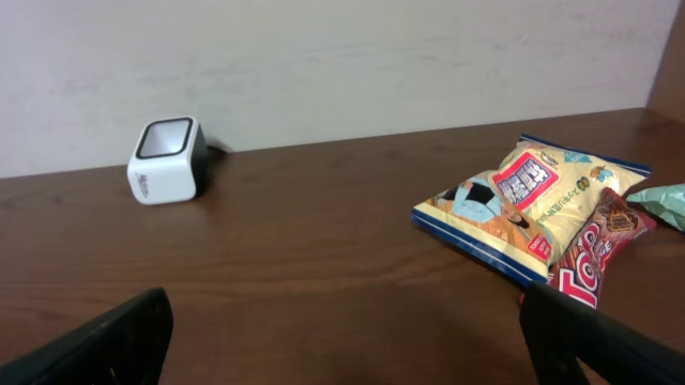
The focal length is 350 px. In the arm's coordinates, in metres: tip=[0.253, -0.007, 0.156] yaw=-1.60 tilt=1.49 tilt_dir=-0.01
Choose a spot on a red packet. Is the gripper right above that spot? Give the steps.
Red packet: at (589, 262)
Going straight down, the gripper lands: below the picture
Gap right in the picture ~ 0.190 m
Gap up in the picture ~ 0.157 m
Picture right, in the arm's axes = (cos(yaw), sin(yaw)) = (cos(-1.60), sin(-1.60)) = (-0.029, -1.000)
Picture up, in the arm's axes = (-sin(yaw), cos(yaw)) = (1.000, -0.029)
Move = gap right * picture right + gap up * picture up = 0.190 * (-0.029, -1.000) + 0.157 * (1.000, -0.029) = (0.151, -0.195) m
New position = tip + move = (0.253, -0.007) + (0.151, -0.195) = (0.404, -0.202) m
Length of the move = sqrt(0.151**2 + (-0.195)**2) = 0.247 m
Lined up (within 0.02 m)? 0.247 >= 0.02, so no
